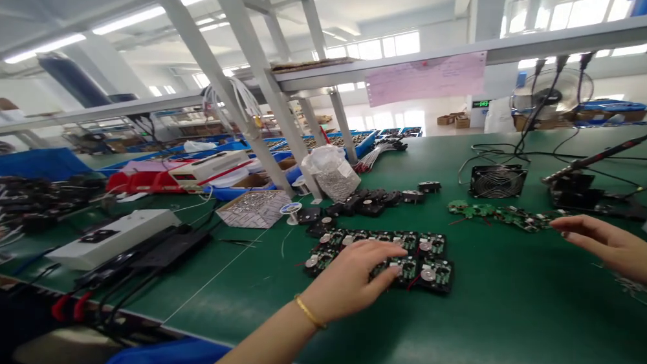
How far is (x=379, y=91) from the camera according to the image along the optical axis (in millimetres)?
392

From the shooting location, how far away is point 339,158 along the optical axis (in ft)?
2.173

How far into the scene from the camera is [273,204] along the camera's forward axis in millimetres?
661

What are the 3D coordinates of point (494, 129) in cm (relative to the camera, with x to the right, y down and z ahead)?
(241.1, -98.8, 240.0)

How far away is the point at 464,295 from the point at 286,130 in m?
0.599

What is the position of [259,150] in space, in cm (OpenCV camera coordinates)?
(-17.8, -12.7, 67.2)

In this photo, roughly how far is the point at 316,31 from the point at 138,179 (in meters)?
1.155

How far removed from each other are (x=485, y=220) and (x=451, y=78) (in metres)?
0.420

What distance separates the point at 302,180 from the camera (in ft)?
2.549

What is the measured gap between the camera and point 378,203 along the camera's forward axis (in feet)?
1.890

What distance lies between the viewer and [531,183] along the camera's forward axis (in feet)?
1.659

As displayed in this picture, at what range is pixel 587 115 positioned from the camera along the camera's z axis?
196.9 cm

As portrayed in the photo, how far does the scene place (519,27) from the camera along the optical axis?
249 millimetres

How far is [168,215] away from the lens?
0.807 m

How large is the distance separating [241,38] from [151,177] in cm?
100.0

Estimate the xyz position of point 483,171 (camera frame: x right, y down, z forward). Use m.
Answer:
(0.413, -0.031, 0.459)
